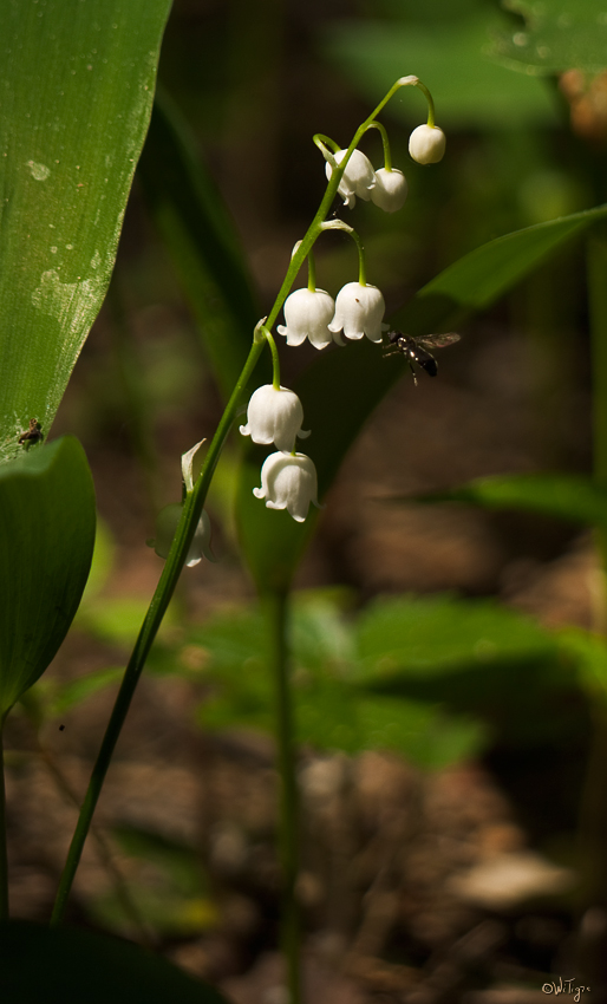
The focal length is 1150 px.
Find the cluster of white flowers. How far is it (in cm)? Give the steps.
Position in the image: (325, 330)
Edge pixels: (268, 507), (413, 78)
Span in pixels = √((413 - 268)² + (507 - 78)²) = 453 px
Real span ≈ 5.1 cm
Distance = focal length × real span / span in pixels = 1150 × 5.1 / 453 = 12.9 cm
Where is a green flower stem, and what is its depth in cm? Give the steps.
Position in the image: (150, 631)
Edge pixels: (51, 924), (263, 338)
Span in pixels = √((263 - 51)² + (924 - 338)²) = 623 px
Real span ≈ 6.9 cm
Distance = focal length × real span / span in pixels = 1150 × 6.9 / 623 = 12.7 cm
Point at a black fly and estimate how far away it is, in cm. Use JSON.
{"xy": [418, 349], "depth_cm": 14.1}
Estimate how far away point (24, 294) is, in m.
0.13
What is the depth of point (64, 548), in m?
0.12
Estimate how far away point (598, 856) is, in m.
0.20
